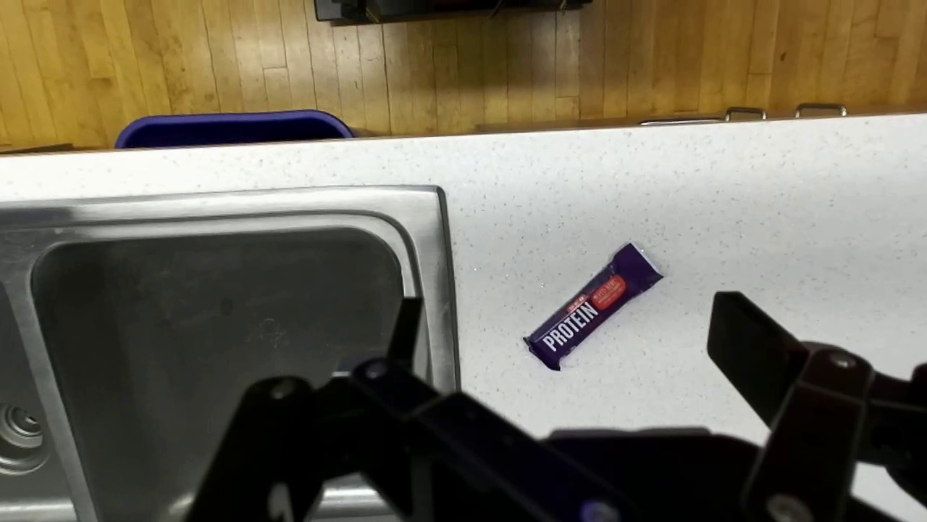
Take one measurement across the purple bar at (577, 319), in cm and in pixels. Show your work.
Physical size ≈ 13.9 cm
Edge pixels: (537, 356), (646, 258)
Size in the image = √((646 − 537)² + (356 − 258)²) = 147 px
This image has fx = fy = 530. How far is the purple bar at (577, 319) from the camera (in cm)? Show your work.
Distance from the camera = focal length × physical size ÷ size in the image = 530 × 13.9 ÷ 147 = 50.1 cm
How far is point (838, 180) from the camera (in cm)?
48.4
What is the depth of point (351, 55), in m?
1.268
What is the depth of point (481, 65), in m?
1.272
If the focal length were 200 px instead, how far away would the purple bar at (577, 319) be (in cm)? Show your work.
Distance from the camera = focal length × physical size ÷ size in the image = 200 × 13.9 ÷ 147 = 18.9 cm
